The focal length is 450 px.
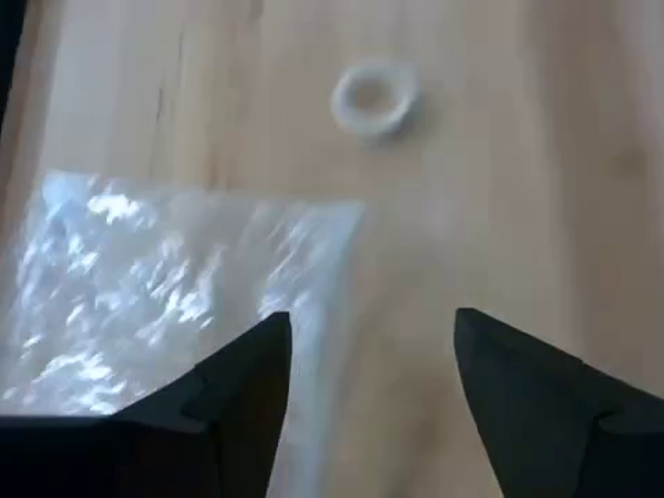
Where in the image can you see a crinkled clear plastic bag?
(168, 305)

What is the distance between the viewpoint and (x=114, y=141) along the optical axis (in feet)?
0.76

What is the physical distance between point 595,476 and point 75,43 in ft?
1.00

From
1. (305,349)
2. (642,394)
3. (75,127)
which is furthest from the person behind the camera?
(75,127)

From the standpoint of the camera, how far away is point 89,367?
0.20 m

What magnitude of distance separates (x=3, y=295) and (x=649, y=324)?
0.946 ft

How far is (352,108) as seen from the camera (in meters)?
0.22

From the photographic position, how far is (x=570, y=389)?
6.5 cm

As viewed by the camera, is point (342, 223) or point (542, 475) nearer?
point (542, 475)

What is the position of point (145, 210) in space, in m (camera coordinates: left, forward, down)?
(0.090, 0.219, -0.019)

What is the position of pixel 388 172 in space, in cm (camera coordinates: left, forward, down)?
(-2.6, 20.5, -3.5)

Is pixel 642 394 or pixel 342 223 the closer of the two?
pixel 642 394

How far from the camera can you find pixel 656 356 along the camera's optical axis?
16.9 centimetres

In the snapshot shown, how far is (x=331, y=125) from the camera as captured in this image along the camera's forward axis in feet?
0.71

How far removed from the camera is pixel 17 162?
0.785 ft

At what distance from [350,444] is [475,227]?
0.10 meters

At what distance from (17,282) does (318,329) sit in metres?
0.15

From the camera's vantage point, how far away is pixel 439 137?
0.21 meters
